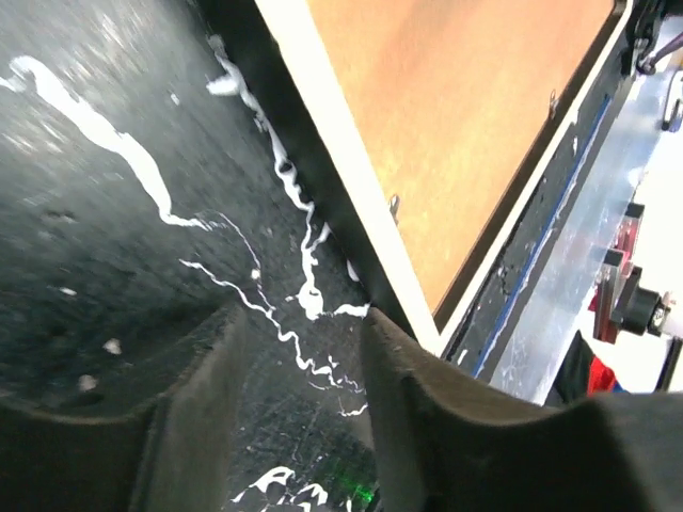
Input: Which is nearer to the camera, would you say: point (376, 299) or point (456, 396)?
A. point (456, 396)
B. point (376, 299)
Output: A
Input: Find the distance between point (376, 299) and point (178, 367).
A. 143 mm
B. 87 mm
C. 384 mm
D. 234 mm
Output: A
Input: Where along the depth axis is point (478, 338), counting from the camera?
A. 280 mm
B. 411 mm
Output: B
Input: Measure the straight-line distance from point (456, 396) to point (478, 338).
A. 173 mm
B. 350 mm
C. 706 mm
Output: B
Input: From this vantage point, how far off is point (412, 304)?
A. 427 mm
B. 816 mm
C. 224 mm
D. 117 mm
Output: C
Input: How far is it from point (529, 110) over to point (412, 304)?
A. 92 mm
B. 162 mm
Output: B
